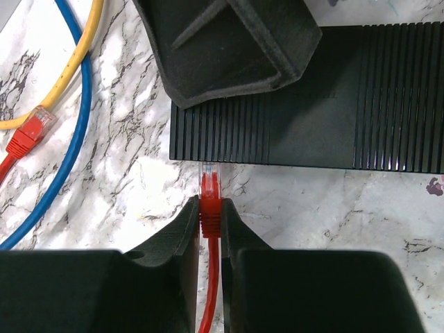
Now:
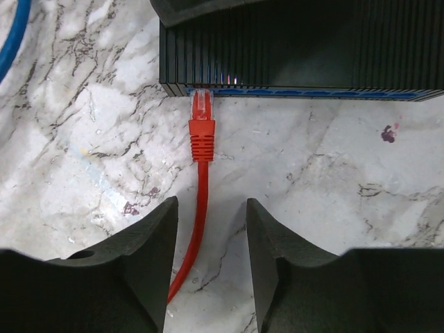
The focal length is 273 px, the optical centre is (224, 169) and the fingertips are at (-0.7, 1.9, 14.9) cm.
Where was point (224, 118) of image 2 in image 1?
[259, 181]
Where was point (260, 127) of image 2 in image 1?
[295, 187]
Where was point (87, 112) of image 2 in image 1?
[139, 181]
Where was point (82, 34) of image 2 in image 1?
[131, 115]
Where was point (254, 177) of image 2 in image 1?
[291, 235]
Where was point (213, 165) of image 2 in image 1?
[251, 224]
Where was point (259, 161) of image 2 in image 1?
[295, 219]
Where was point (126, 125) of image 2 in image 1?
[172, 191]
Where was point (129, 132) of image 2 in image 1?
[174, 196]
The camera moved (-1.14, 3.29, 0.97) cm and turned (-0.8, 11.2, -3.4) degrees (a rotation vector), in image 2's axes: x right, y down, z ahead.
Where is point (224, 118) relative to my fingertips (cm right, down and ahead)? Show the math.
Same point in image 1: (259, 181)
Lens distortion: small
With the camera's turn undone = (259, 181) rotated by (0.8, -11.2, 3.4) degrees = (205, 178)
Parallax in y = 178 - 118 = 60 px
Pixels from centre = 178 - 169 = 9 px
Depth = (focal length · move down - pixels from centre · move ahead) / parallax = (273 · 3.29 - 9 · 0.97) / 60 = (898.17 - 8.73) / 60 = 889.44 / 60 = 14.8 cm
Right of the camera = (x - centre x) · depth / focal length = (224 - 224) · 14.8 / 273 = 0.0 cm
Down from the camera = (y - centre y) · depth / focal length = (118 - 169) · 14.8 / 273 = -2.8 cm
From the fingertips = (right, down, depth) - fingertips = (0.0, -2.8, 14.8) - (-0.7, 1.9, 14.9) = (0.7, -4.7, -0.1) cm
Is that point where the fingertips would close? no
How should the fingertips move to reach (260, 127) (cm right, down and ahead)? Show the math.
Same point in image 1: (295, 187)
Lens distortion: small
With the camera's turn undone = (295, 187) rotated by (0.8, -11.2, 3.4) degrees = (239, 185)
Parallax in y = 185 - 127 = 58 px
Pixels from centre = 185 - 169 = 16 px
Depth = (focal length · move down - pixels from centre · move ahead) / parallax = (273 · 3.29 - 16 · 0.97) / 58 = (898.17 - 15.52) / 58 = 882.65 / 58 = 15.2 cm
Right of the camera = (x - centre x) · depth / focal length = (260 - 224) · 15.2 / 273 = 2.0 cm
Down from the camera = (y - centre y) · depth / focal length = (127 - 169) · 15.2 / 273 = -2.3 cm
From the fingertips = (right, down, depth) - fingertips = (2.0, -2.3, 15.2) - (-0.7, 1.9, 14.9) = (2.7, -4.2, 0.3) cm
Is that point where the fingertips would close? no
